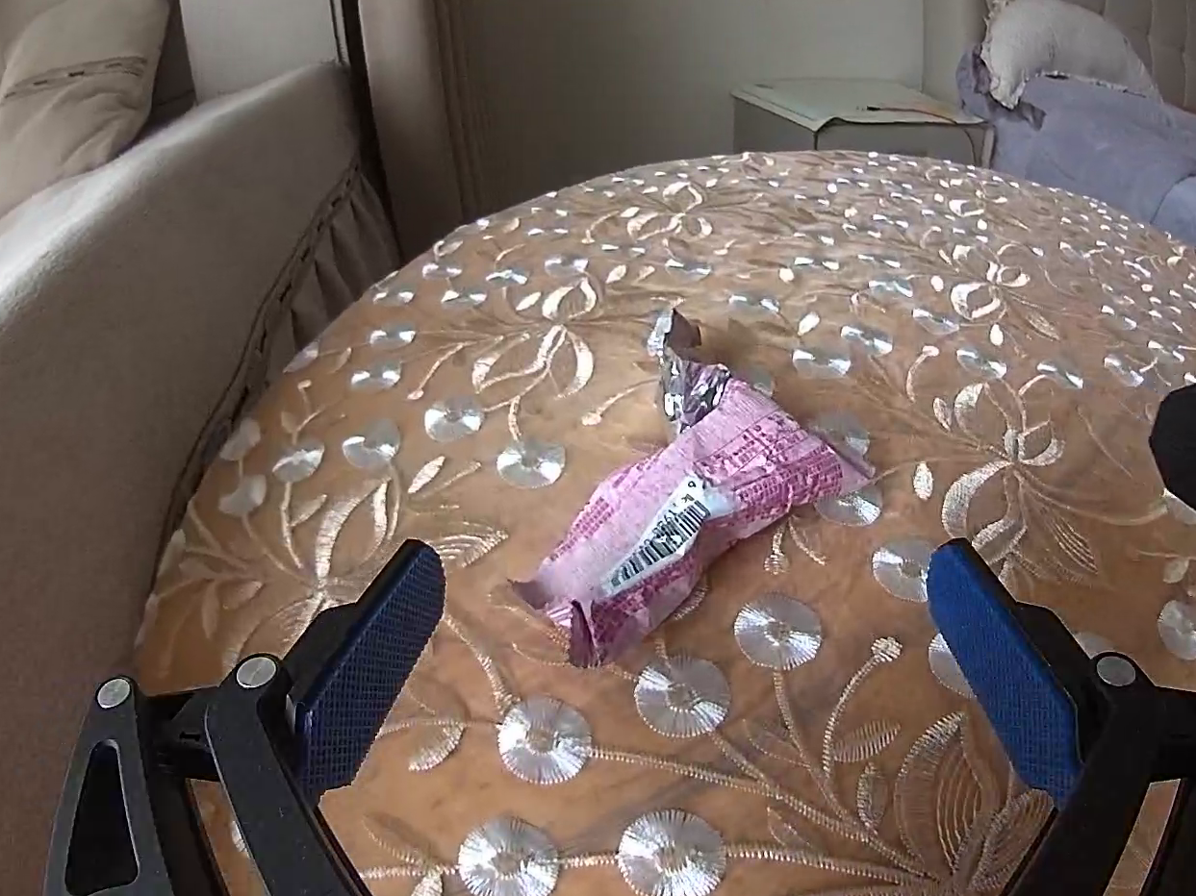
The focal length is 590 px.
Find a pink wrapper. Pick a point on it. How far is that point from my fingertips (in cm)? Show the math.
Where the fingertips would meet: at (680, 541), depth ≈ 13.1 cm
Pink wrapper: at (659, 518), depth ≈ 15.4 cm
Forward = object depth - fingertip depth = 15.4 - 13.1 = 2.3 cm
Right of the fingertips ≈ -0.6 cm
Down from the fingertips ≈ 0.0 cm
Distance = sqrt(forward^2 + right^2 + down^2) = sqrt(2.3^2 + (-0.6)^2 + 0.0^2) = 2.4 cm
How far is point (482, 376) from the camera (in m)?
0.24
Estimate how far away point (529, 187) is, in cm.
123.8
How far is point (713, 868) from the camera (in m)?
0.10
